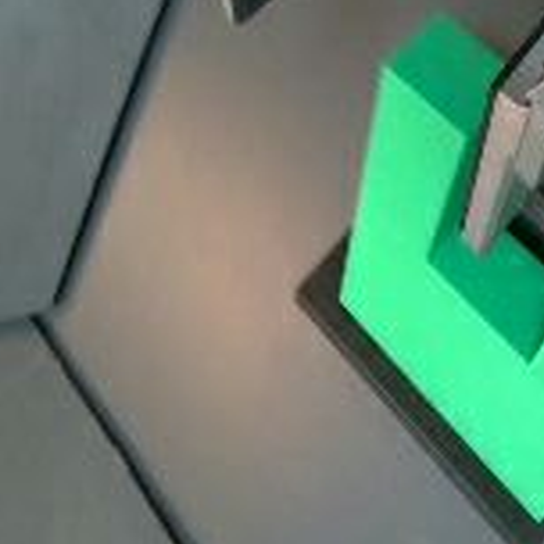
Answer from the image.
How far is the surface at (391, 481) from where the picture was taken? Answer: Estimated at 10.5 inches.
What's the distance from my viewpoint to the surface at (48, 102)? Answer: The surface at (48, 102) sits about 12.7 inches away.
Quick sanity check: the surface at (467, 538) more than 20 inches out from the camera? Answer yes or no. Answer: No
